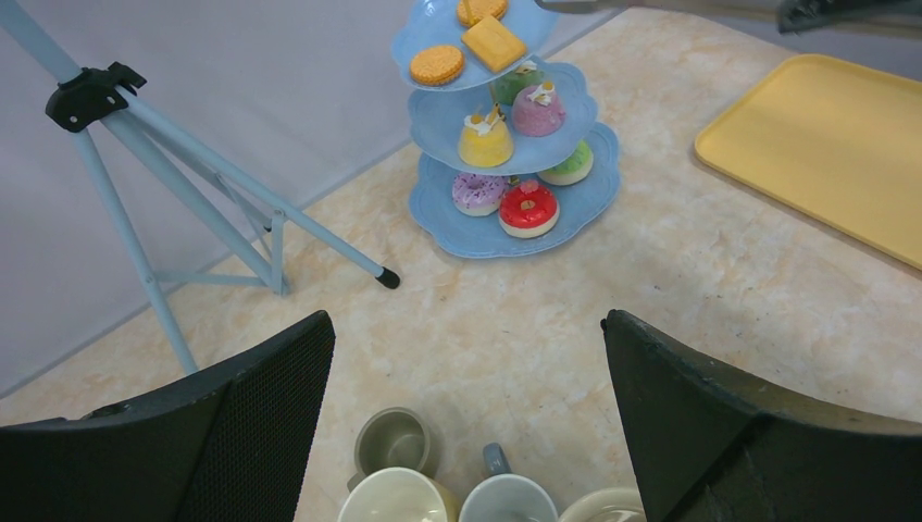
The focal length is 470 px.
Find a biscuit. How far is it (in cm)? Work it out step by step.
Position in the image: (436, 64)
Edge pixels: (410, 70), (465, 60)
Size in the image = √((465 − 410)² + (70 − 60)²) = 56 px
Actual size ≈ 4.8 cm
Distance = focal length × actual size / size in the image = 470 × 4.8 / 56 = 40.3 cm
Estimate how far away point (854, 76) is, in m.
0.548
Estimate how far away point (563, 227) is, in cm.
52.3
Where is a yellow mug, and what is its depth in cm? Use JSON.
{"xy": [398, 495], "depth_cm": 32.9}
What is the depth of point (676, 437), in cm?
9.8
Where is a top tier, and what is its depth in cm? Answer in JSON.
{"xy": [433, 27], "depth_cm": 44.2}
